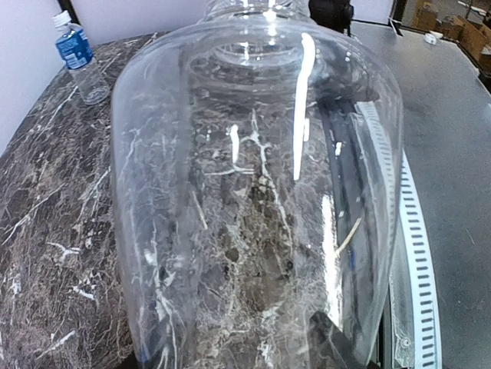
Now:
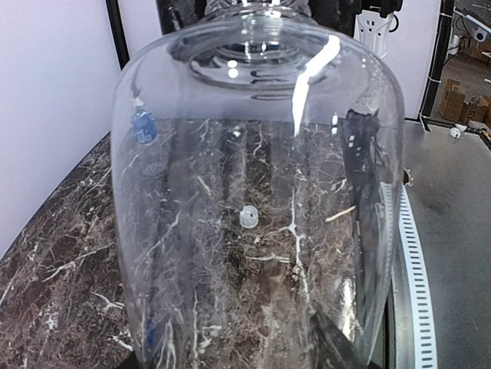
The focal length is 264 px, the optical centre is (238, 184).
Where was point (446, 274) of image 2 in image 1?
[434, 180]
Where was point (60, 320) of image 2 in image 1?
[22, 282]
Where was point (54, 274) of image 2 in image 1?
[12, 233]
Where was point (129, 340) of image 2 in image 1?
[89, 287]
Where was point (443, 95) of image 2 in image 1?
[414, 12]
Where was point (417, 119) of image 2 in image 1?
[388, 24]
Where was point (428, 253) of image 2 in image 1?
[412, 156]
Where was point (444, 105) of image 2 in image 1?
[416, 22]
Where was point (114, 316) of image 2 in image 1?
[72, 264]
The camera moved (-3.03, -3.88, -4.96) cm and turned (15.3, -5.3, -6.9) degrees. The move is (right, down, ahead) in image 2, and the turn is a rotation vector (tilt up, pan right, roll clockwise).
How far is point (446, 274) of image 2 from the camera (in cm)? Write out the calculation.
In image 1: (434, 180)
Lens distortion: too large to triangulate
Estimated depth: about 33.2 cm
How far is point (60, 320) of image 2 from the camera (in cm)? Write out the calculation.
In image 1: (22, 282)
Lens distortion: too large to triangulate
Estimated depth: about 32.2 cm
